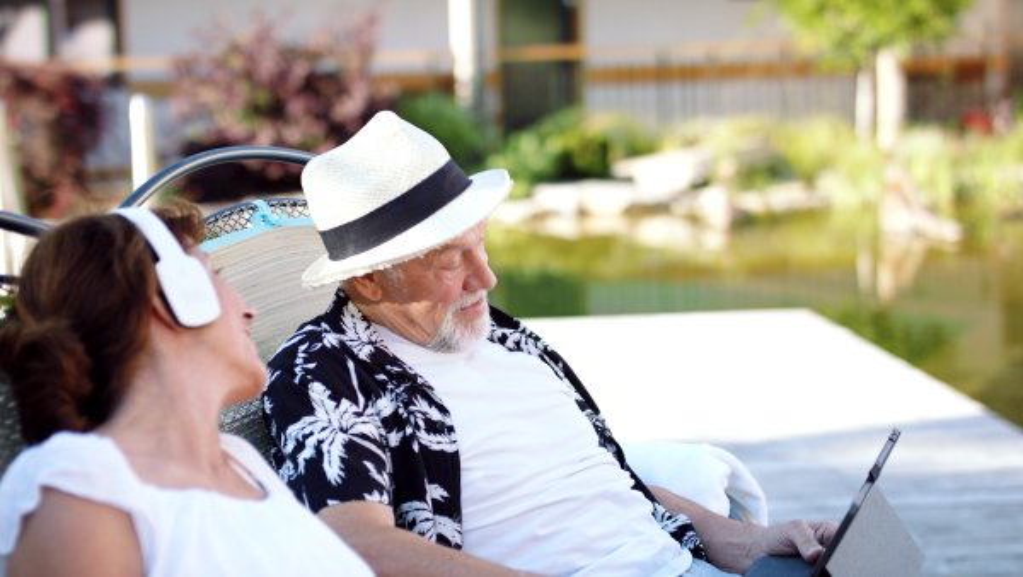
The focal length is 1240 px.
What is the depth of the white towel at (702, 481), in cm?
244.1
